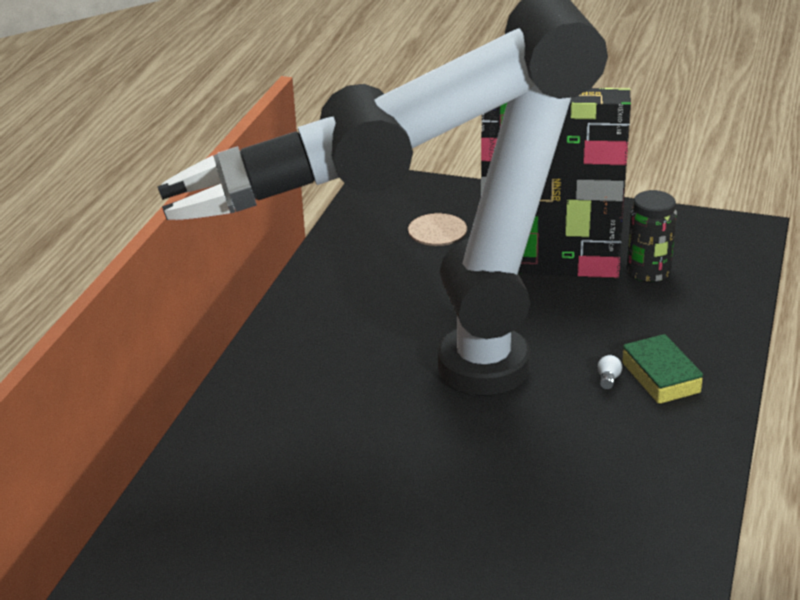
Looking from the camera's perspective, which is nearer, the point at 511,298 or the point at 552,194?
the point at 511,298

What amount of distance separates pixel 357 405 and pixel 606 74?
2.479 meters

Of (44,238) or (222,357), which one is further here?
(44,238)

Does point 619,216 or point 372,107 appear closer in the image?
point 372,107

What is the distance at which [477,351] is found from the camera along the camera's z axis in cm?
170.9

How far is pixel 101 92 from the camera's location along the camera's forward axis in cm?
396.5

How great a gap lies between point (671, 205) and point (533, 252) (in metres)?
0.206

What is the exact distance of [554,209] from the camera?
1.888 meters

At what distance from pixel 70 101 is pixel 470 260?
255.3 cm

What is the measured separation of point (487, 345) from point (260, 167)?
0.389m

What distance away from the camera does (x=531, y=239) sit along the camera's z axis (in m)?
1.920

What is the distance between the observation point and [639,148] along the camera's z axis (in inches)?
140.57

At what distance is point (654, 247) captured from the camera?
1.886 m

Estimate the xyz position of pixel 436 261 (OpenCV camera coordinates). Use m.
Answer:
(0.054, -0.057, 1.990)

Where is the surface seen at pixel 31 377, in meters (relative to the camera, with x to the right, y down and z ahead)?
(-0.430, 0.090, 1.568)

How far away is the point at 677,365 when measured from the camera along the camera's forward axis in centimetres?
171.1

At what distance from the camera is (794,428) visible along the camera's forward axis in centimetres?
259.6

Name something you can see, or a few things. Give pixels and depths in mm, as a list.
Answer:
- bulb [609,370]: 1717 mm
- sponge [662,368]: 1707 mm
